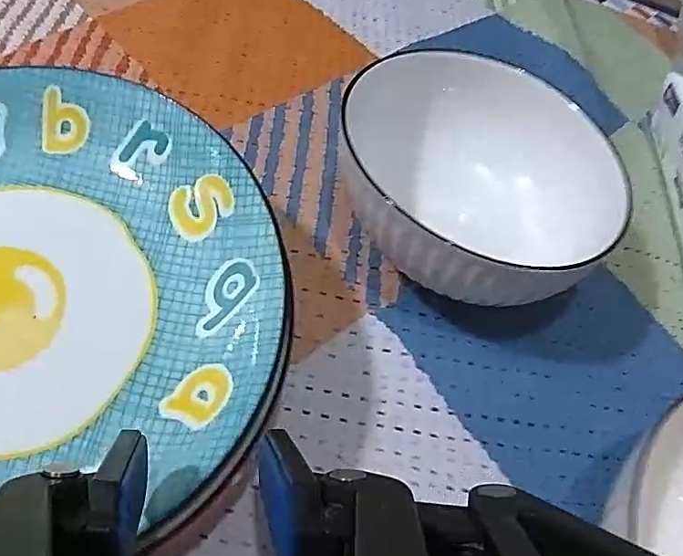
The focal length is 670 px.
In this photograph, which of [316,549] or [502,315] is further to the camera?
[502,315]

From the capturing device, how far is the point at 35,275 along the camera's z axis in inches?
8.65

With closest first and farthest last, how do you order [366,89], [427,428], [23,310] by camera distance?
[23,310]
[427,428]
[366,89]

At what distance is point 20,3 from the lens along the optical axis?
0.362 meters

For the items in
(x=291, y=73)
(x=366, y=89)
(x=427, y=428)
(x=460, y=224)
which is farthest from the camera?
(x=291, y=73)

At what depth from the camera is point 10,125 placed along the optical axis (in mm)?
245

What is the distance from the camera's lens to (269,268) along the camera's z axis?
0.214 metres

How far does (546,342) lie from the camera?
280 millimetres

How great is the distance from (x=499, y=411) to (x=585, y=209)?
0.090 meters

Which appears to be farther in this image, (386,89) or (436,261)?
(386,89)

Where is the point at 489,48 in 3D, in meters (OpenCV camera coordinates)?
(0.098, -0.143, 0.409)

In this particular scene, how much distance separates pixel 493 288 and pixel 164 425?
0.120 m

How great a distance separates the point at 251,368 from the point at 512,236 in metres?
0.149

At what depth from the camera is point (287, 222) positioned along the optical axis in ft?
0.955

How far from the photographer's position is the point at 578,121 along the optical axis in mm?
281

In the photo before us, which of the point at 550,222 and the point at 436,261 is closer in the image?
the point at 436,261

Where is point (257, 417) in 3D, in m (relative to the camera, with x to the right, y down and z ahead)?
(-0.023, 0.038, 0.184)

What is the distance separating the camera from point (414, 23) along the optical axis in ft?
1.342

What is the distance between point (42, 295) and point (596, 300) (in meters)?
0.236

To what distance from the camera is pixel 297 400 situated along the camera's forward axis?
243 millimetres

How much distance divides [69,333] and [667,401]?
24.7cm

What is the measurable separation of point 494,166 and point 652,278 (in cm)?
10.1

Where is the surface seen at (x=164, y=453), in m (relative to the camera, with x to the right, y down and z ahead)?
(-0.049, 0.050, 0.184)
